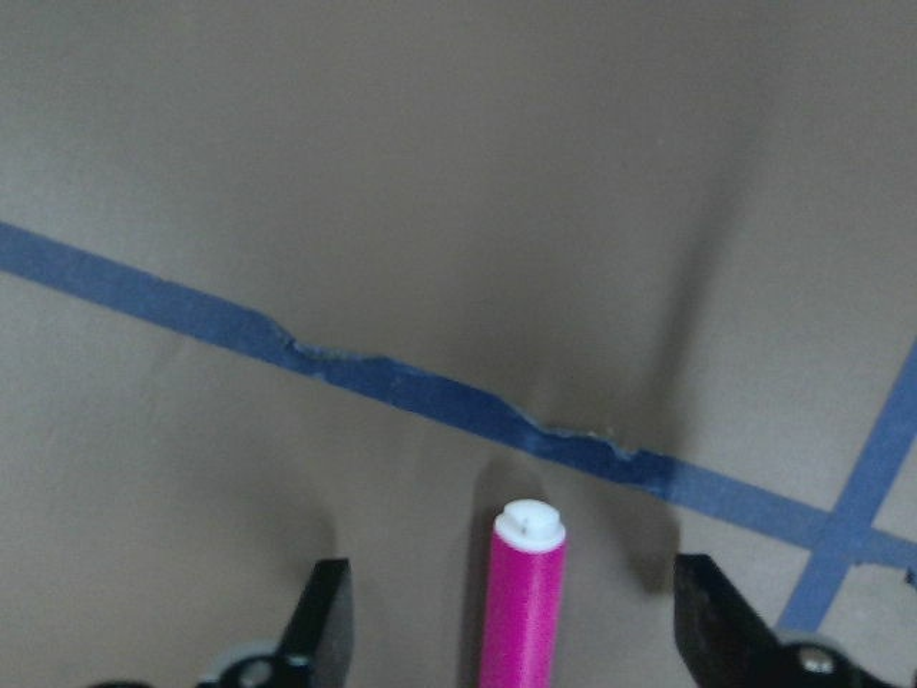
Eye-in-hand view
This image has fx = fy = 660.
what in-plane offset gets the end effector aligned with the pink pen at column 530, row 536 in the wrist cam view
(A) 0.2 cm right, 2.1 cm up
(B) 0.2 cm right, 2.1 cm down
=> (A)
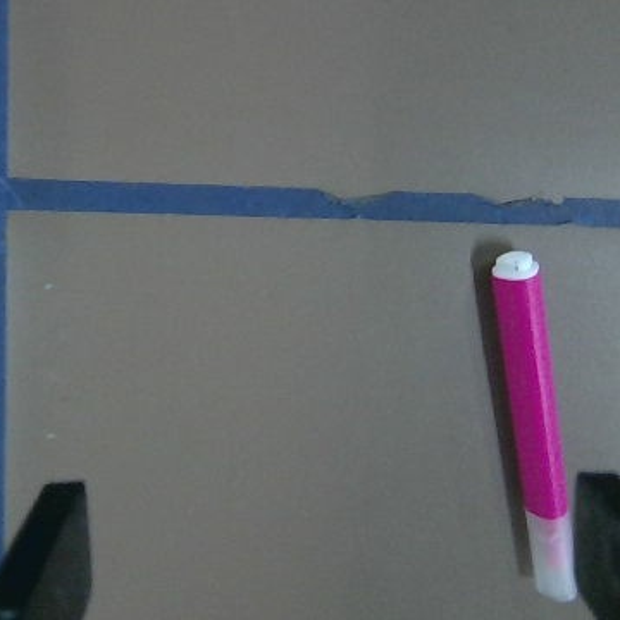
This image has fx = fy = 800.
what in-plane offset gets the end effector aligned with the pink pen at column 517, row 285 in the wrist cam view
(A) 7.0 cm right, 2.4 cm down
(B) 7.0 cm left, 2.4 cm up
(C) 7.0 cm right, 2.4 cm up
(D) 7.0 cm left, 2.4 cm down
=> (C)
